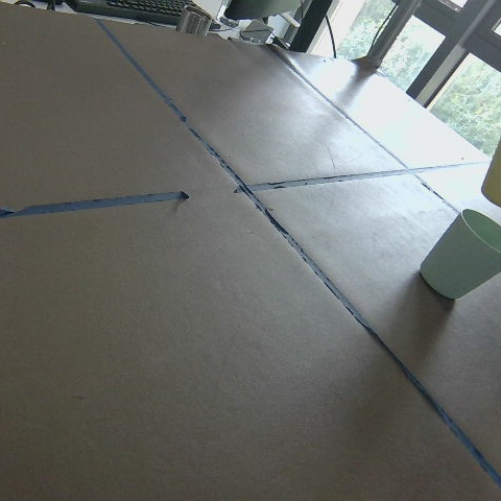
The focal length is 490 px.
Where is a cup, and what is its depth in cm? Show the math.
Location: (475, 247)
Opposite edges: (442, 294), (498, 224)
Size in the image = √((498 − 442)² + (294 − 224)²) = 90 px
Real size ≈ 10.1 cm
Depth = focal length × real size / size in the image = 490 × 10.1 / 90 = 55.0 cm
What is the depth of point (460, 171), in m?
0.918
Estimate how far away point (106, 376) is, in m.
0.315
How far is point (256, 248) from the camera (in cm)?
47.9
